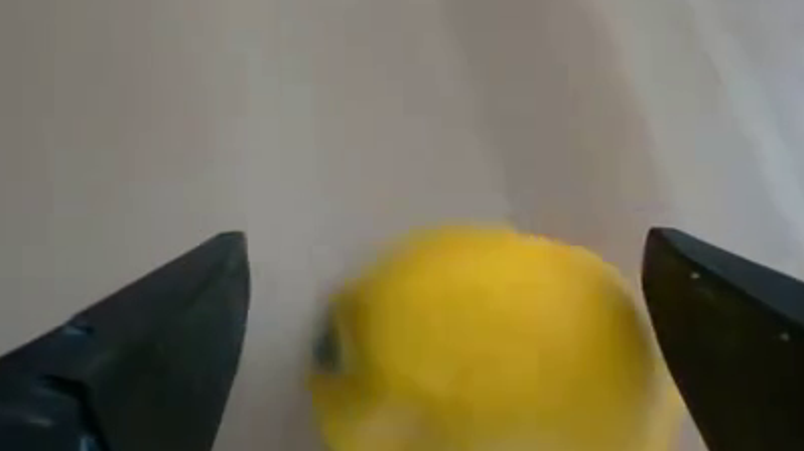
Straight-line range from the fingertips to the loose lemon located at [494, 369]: 0.9 inches.
